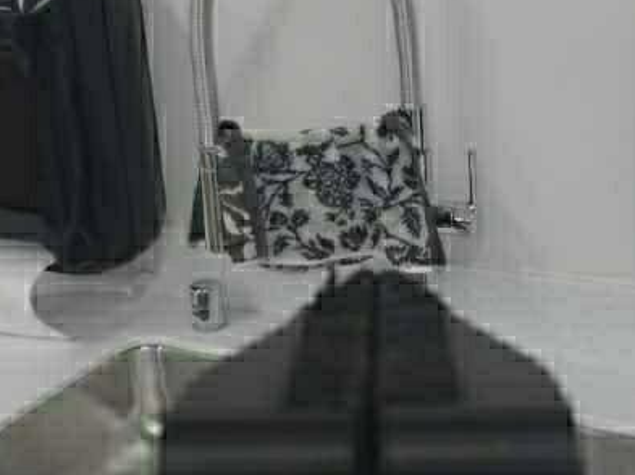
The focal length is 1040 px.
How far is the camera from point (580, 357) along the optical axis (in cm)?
106.5

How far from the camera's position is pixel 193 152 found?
4.087 feet

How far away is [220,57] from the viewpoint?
1.186m

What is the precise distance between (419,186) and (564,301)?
0.674 feet

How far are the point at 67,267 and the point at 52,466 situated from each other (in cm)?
21.8

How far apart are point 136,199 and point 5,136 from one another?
0.158m

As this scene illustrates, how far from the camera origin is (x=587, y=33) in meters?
0.957

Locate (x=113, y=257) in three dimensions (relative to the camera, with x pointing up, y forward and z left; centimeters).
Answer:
(-2.3, 119.2, 23.0)

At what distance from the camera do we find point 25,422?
1.084 metres

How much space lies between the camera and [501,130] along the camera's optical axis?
103.4 centimetres

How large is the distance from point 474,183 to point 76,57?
1.440ft

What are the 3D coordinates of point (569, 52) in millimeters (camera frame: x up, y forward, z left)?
(178, 972, -240)

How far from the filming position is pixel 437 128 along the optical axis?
1070mm

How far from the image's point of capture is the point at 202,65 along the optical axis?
951 mm

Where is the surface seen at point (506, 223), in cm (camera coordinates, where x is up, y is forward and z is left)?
(1.4, 106.6, -19.6)

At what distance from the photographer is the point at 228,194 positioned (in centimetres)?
96.9

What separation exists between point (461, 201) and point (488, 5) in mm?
204

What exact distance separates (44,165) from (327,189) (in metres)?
0.330
